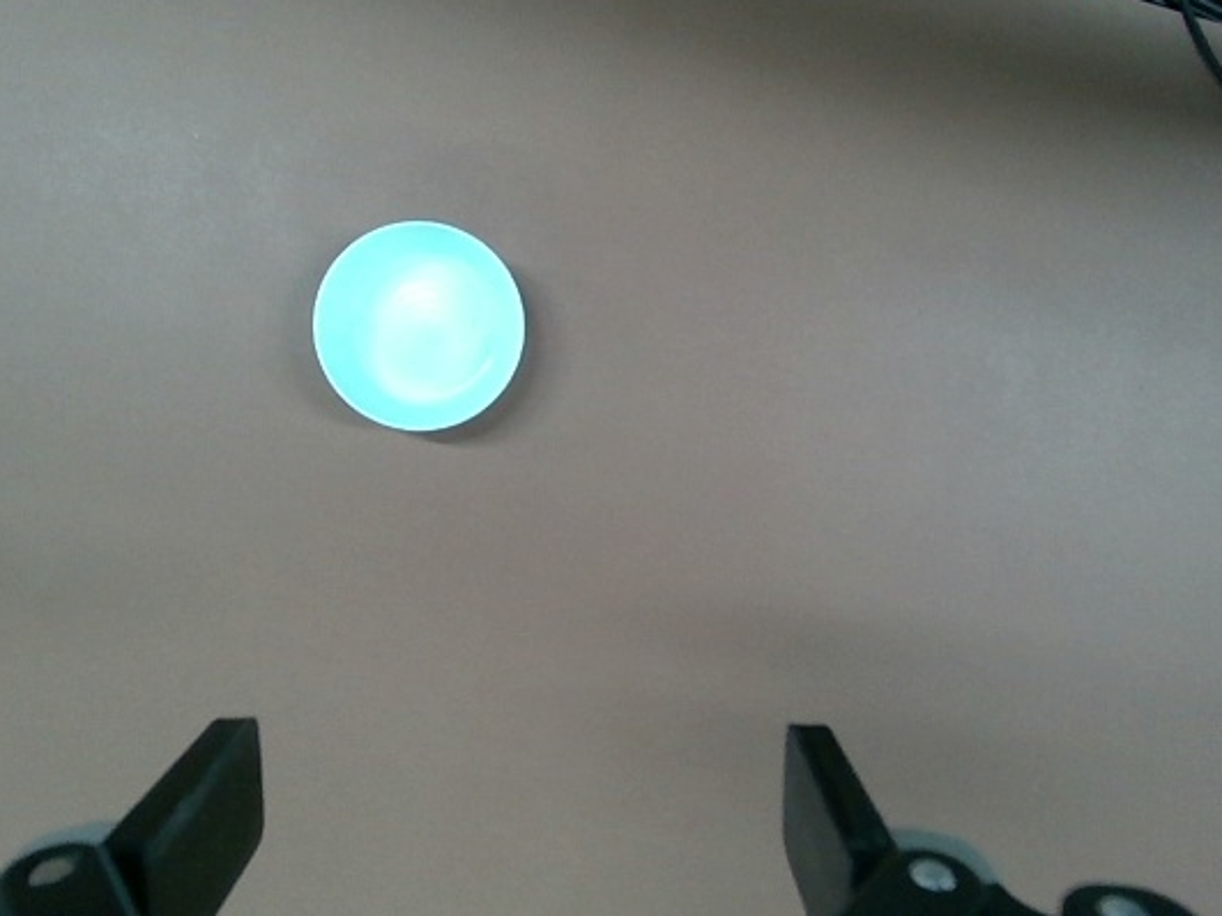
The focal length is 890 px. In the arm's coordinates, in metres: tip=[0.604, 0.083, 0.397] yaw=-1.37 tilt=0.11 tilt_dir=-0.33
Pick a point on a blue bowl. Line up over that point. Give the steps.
Blue bowl: at (419, 325)
Where the gripper would land: (532, 502)
Offset right in the picture ≈ -0.067 m
Offset up in the picture ≈ 0.111 m
Picture right, in the arm's axes = (cos(yaw), sin(yaw)) = (cos(-1.37), sin(-1.37)) = (0.199, -0.980)
Picture up, in the arm's axes = (-sin(yaw), cos(yaw)) = (0.980, 0.199)
Move = offset right · picture right + offset up · picture up = -0.067 · (0.199, -0.980) + 0.111 · (0.980, 0.199) = (0.095, 0.088) m
New position = tip + move = (0.604, 0.083) + (0.095, 0.088) = (0.699, 0.171) m
Distance to move = √(0.095² + 0.088²) = 0.129 m
Lined up to begin with (within 0.02 m)? 0.129 ≥ 0.02, so no
